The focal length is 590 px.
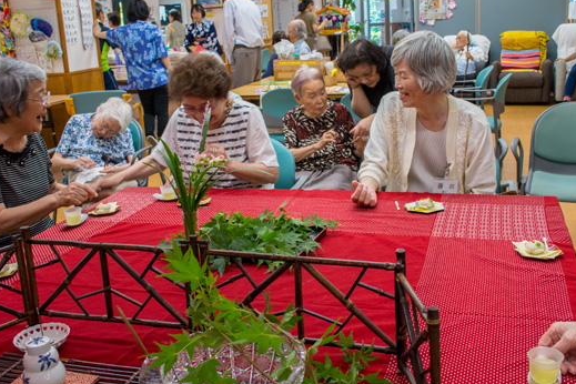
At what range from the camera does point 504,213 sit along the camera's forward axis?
6.96 feet

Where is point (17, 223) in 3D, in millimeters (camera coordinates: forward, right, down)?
(2299, -1051, 122)

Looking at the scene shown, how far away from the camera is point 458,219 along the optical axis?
210 cm

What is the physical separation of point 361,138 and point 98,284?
79.4 inches

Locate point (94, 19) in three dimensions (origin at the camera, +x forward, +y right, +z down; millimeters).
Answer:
(7812, -2566, -2295)

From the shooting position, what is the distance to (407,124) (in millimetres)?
2626

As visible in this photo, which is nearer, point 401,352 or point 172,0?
point 401,352

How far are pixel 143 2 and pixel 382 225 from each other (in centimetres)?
510

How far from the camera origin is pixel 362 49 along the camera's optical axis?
3.52 metres

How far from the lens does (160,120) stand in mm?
6898

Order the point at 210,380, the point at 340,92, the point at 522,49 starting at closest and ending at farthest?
the point at 210,380 < the point at 340,92 < the point at 522,49

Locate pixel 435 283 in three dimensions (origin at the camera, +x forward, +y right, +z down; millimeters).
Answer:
(1608, 406, 252)

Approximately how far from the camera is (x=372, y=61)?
139 inches

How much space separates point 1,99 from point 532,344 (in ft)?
6.88

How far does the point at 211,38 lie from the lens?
8.94 metres

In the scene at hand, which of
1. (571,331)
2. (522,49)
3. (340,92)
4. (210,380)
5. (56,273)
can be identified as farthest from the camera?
(522,49)

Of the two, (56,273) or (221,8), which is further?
(221,8)

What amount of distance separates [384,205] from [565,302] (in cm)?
95

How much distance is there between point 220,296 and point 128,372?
1.30ft

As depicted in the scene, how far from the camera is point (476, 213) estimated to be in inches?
84.3

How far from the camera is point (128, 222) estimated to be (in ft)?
7.52

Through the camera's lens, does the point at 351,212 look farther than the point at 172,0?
No

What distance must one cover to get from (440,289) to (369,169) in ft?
3.55
